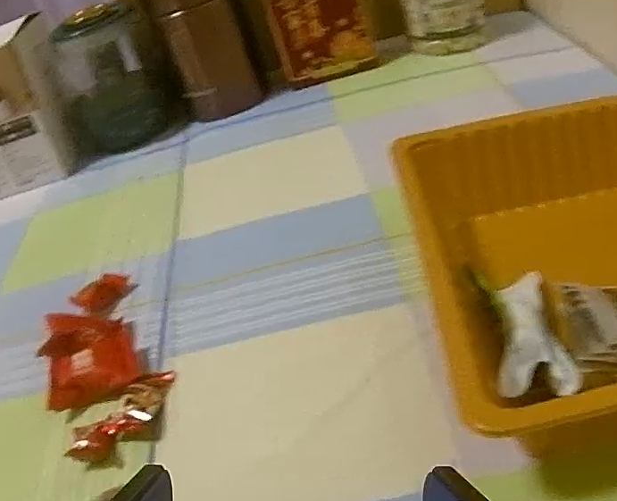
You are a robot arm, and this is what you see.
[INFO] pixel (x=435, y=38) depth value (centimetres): 74.6
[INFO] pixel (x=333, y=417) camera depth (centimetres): 36.8
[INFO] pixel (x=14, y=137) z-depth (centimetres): 71.6
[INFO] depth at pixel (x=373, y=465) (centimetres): 33.4
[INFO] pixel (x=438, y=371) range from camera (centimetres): 37.5
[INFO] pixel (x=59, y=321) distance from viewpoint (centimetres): 46.2
